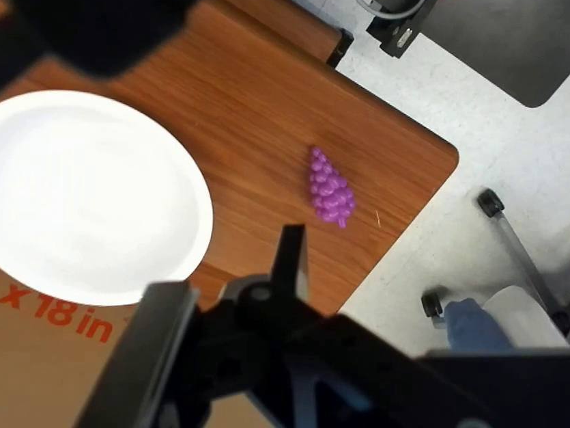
> Tell me if the purple toy is wider than 7.4cm.
No
> How far from the camera would you say the worktop is? Round it.
About 46cm
> Please tell me the depth of the purple toy as seen from the camera. Round it.
About 48cm
> how far the purple toy @ (331, 191) from the white bowl @ (80, 198)
Round it.
About 24cm
> What's the end-to-end length of the purple toy? Round it.
About 7cm
